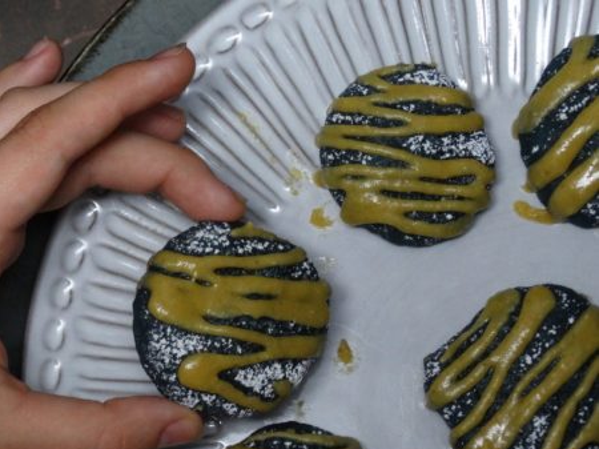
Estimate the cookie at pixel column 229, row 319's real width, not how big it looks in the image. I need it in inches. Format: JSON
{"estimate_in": 2.3}
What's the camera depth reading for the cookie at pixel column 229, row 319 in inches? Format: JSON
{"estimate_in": 16.2}
